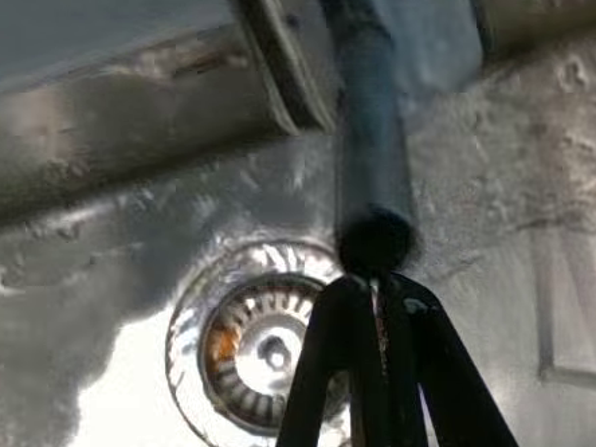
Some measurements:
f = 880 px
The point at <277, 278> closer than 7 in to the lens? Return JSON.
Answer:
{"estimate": false}
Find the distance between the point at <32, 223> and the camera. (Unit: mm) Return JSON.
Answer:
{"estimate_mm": 417}
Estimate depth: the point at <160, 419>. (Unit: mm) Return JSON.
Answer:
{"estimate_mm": 428}
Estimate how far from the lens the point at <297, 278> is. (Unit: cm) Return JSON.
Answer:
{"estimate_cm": 43.9}
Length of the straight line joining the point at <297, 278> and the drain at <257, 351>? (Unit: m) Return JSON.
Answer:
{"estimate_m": 0.042}
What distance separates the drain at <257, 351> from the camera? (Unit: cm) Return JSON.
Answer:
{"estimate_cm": 43.5}
